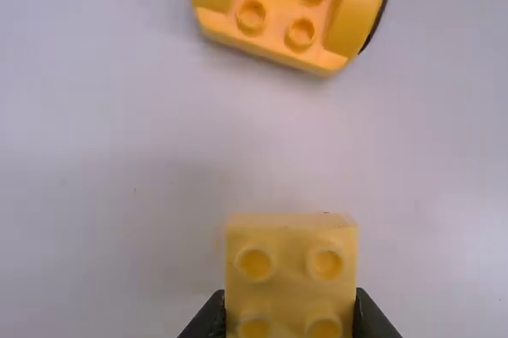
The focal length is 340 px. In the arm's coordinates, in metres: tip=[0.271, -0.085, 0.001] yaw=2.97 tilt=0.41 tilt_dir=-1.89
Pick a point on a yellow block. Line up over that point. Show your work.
Yellow block: at (290, 275)
Spot straight below the gripper: (283, 309)
Gap right in the picture ≈ 0.001 m
Gap up in the picture ≈ 0.014 m
Picture right, in the arm's axes = (cos(yaw), sin(yaw)) = (cos(2.97), sin(2.97)) = (-0.985, 0.171)
Picture up, in the arm's axes = (-sin(yaw), cos(yaw)) = (-0.171, -0.985)
Move = gap right × picture right + gap up × picture up = 0.001 × (-0.985, 0.171) + 0.014 × (-0.171, -0.985) = (-0.003, -0.014) m
New position = tip + move = (0.271, -0.085) + (-0.003, -0.014) = (0.268, -0.099) m
Length of the move = √((-0.003)² + (-0.014)²) = 0.014 m
Lined up before moving (within 0.02 m)? 0.014 < 0.02, so yes
